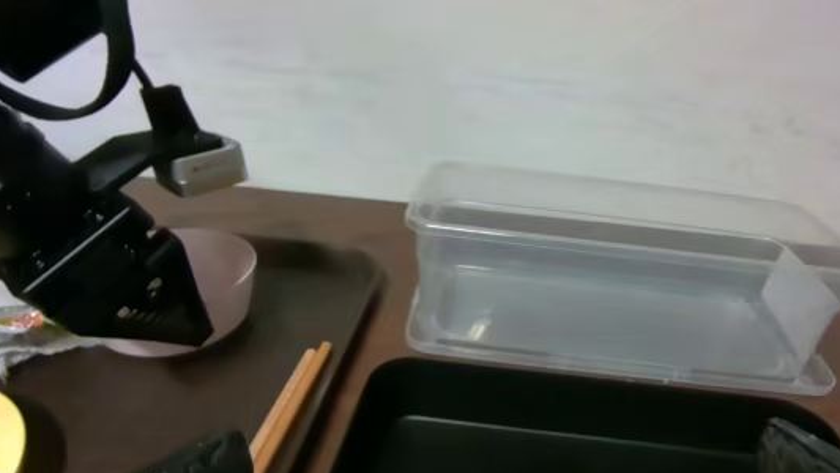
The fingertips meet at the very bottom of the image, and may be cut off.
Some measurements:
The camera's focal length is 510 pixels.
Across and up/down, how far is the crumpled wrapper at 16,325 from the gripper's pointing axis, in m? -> Move 0.309 meters left and 0.091 meters down.
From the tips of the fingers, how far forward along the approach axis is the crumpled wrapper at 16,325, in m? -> 0.212 meters from the fingertips.
